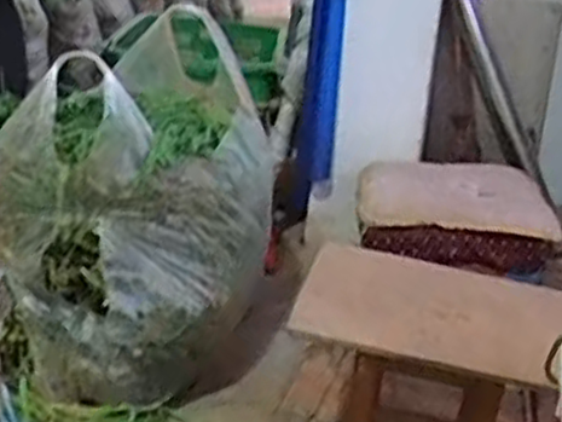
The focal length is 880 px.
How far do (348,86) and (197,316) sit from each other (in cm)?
76.6

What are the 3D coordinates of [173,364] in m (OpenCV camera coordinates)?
(-0.185, 0.266, 1.545)

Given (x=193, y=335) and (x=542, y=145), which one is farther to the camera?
(x=542, y=145)

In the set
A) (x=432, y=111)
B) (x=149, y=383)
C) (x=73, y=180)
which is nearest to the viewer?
(x=73, y=180)

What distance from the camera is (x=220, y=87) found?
5.668 feet

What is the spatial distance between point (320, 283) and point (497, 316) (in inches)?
11.07

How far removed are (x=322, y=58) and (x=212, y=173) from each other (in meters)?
0.662

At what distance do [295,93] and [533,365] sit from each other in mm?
1106

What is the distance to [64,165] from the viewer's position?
4.593 ft

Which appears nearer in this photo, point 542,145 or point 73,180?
point 73,180

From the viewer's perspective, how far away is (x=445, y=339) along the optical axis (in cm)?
123.1

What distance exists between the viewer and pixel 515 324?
126.8cm

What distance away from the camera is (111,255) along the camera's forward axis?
139.9 centimetres

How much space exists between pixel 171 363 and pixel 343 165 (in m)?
0.778

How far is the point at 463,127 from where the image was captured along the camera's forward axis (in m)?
2.170

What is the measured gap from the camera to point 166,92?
1.681 meters

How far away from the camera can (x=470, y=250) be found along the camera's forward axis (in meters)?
1.739

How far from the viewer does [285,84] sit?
210.0cm

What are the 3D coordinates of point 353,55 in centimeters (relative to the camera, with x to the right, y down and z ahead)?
(16.3, -35.0, 198.1)

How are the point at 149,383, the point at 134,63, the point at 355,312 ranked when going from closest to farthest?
the point at 355,312 < the point at 149,383 < the point at 134,63

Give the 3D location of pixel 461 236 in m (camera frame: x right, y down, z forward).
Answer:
(0.356, 0.050, 1.732)

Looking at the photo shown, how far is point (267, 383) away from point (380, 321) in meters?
0.395

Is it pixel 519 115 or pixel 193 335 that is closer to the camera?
pixel 193 335
